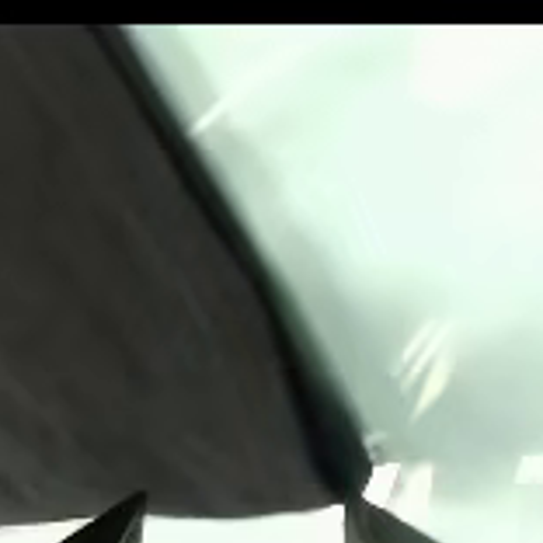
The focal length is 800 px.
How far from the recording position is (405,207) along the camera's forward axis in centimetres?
14.1

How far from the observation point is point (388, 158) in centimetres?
13.7

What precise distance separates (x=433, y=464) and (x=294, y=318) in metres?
0.044

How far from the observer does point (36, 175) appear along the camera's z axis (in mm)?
178

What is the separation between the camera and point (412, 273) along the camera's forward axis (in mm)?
147

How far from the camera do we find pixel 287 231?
15.5 cm

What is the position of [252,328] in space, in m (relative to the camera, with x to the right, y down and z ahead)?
(-0.004, 0.012, 0.171)

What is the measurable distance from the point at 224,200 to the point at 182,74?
2.4cm

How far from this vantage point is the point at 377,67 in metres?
0.130

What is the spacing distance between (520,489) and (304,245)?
6.7 cm

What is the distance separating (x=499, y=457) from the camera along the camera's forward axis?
0.524 ft

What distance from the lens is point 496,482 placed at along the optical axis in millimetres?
164

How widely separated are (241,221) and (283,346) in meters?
0.029

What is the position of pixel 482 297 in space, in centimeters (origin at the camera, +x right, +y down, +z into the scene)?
(3.7, 0.5, 14.2)

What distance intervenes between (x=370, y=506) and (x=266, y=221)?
0.071 meters

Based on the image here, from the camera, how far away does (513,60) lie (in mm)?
120

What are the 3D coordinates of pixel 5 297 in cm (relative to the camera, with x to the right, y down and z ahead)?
(-7.0, 0.7, 20.7)
